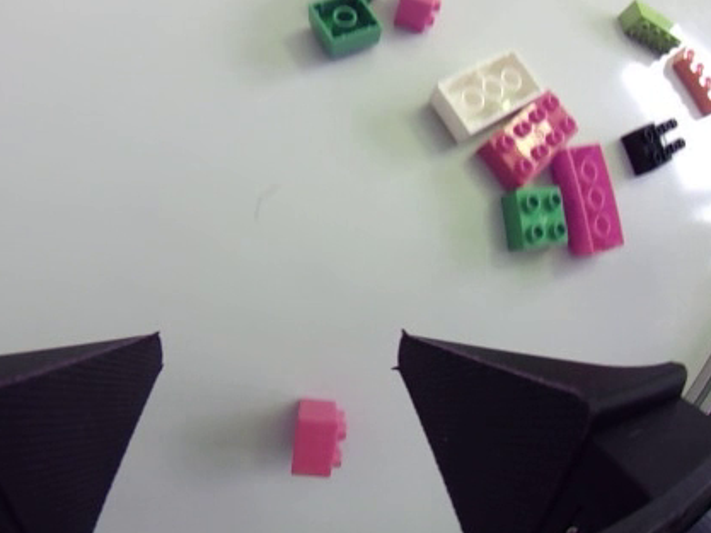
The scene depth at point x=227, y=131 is 0.195 m.
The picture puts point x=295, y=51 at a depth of 0.200 m.
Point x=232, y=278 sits 0.194 m from the camera.
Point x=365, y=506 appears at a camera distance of 0.199 m.
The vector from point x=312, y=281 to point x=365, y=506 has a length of 0.138 m.
